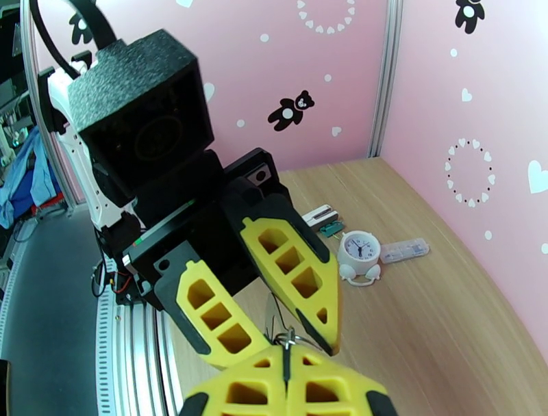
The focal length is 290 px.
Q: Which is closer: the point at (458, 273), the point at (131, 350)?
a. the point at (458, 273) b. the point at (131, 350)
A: b. the point at (131, 350)
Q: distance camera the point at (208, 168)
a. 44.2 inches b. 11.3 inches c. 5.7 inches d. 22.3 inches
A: c. 5.7 inches
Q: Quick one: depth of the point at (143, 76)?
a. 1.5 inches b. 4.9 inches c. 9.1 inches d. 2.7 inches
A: d. 2.7 inches
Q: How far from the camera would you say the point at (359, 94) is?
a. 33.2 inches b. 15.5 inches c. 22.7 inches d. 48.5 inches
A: a. 33.2 inches
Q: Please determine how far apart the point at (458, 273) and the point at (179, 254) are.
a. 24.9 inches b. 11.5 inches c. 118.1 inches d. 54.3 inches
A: a. 24.9 inches
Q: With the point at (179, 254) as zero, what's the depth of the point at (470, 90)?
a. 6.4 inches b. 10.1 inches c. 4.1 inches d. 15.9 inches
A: d. 15.9 inches
